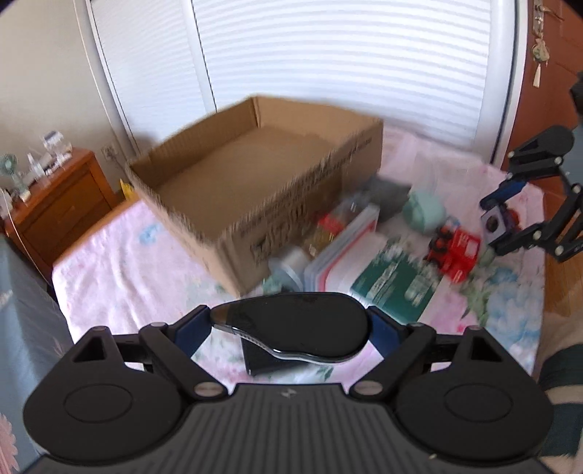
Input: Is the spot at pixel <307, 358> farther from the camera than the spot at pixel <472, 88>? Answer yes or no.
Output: No.
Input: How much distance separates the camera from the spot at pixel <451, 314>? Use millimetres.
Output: 199mm.
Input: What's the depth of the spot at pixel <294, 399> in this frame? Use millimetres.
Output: 53mm.
